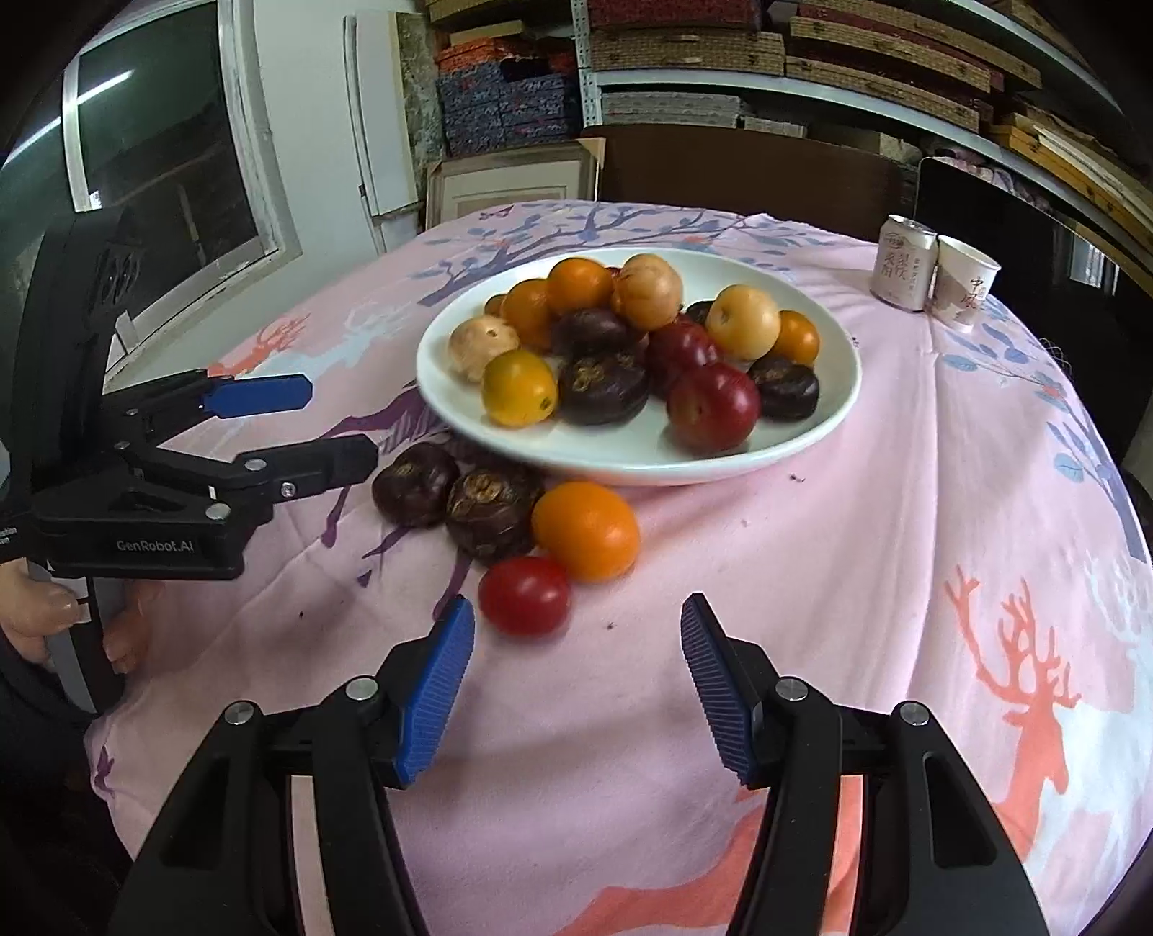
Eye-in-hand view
What's the minimum gripper opening that fits around the orange at pixel [582, 521]?
About 3.9 cm, judging by the image.
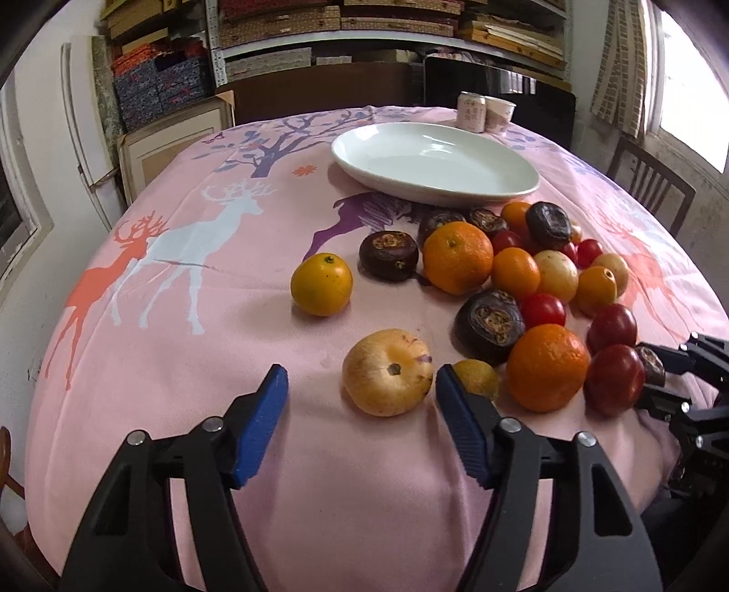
What's the minimum gripper opening that fits around the speckled pale fruit at pixel [388, 366]?
About 4.1 cm, judging by the image.
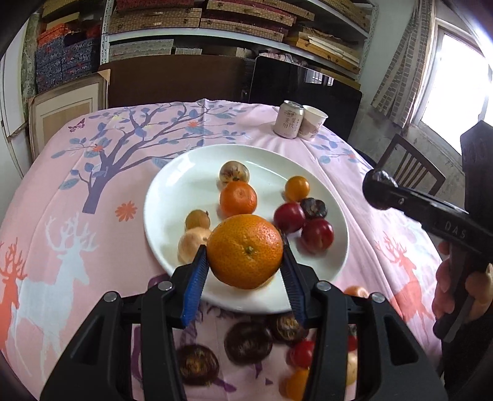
What's the minimum gripper opening that fits around the mandarin at pixel [245, 245]?
About 4.5 cm, judging by the image.
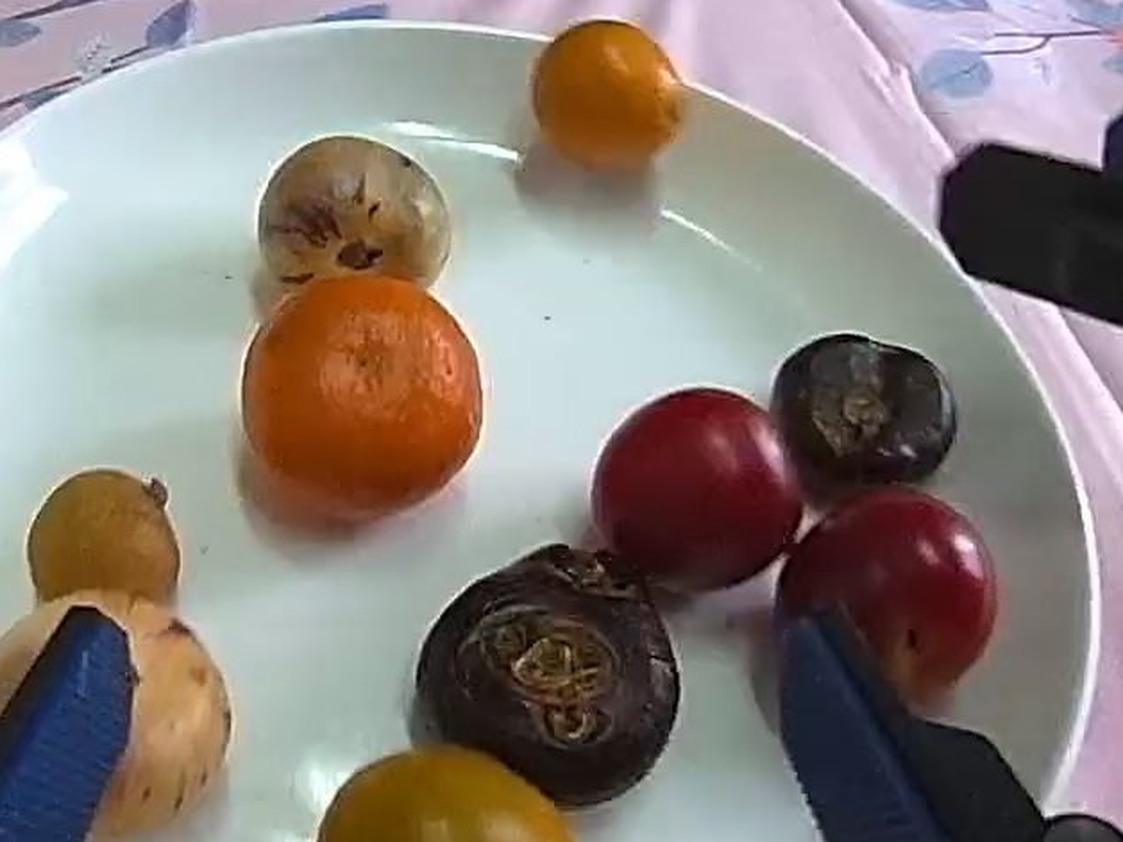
What's the minimum gripper opening that fits around the red tomato at pixel [692, 497]?
About 3.8 cm, judging by the image.
